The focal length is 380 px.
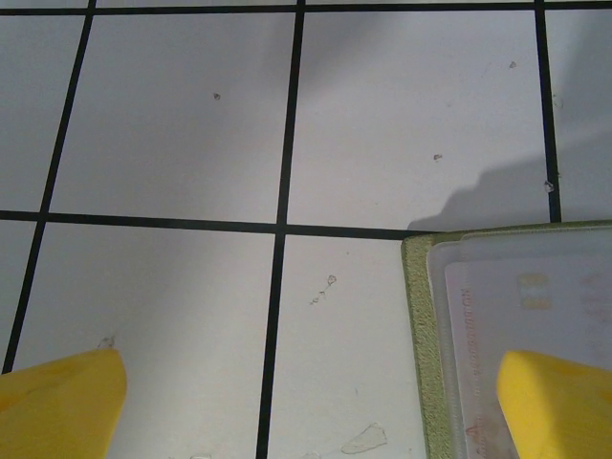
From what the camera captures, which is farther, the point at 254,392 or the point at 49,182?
the point at 49,182

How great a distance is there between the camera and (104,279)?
14.6cm

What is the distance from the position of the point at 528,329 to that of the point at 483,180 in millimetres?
55

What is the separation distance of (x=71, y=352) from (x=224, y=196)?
8.2 centimetres

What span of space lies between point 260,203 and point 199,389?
0.234ft

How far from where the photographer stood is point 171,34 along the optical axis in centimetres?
16.9

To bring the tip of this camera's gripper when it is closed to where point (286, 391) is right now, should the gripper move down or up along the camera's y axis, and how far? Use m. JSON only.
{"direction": "down", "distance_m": 0.021}

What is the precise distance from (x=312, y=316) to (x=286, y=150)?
0.07 meters

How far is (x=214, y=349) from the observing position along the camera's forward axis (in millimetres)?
136

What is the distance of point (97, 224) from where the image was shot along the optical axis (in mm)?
152

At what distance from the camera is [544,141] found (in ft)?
0.47

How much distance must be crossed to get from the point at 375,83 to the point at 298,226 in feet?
0.22

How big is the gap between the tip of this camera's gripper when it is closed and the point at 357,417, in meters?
0.05

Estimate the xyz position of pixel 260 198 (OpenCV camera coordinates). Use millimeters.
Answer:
(-17, -13, 147)

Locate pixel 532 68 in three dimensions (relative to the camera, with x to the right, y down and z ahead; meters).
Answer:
(0.091, -0.065, 0.149)

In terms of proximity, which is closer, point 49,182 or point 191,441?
point 191,441

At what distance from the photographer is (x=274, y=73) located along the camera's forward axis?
16.0 cm

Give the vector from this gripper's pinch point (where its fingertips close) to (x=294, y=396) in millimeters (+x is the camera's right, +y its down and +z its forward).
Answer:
(-5, 23, 37)

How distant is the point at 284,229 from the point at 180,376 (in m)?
0.07

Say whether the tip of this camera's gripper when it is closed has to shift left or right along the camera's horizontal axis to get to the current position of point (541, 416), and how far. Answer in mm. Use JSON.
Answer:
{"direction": "right", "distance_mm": 48}

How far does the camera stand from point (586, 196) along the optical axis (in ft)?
0.45

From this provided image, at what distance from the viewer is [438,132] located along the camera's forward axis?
0.482 feet

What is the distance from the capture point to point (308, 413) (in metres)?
0.13

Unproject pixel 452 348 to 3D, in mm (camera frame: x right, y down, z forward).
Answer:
(51, 40, 129)

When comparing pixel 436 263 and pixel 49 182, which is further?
pixel 49 182
